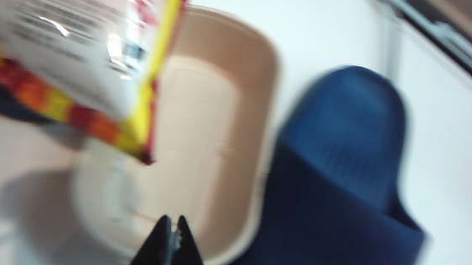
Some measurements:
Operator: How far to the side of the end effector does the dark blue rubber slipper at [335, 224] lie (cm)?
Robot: Roughly 7.8 cm right.
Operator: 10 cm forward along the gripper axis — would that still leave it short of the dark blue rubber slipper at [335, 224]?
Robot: No.
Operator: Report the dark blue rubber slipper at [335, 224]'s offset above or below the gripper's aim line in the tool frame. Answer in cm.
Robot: Go 9.9 cm down.
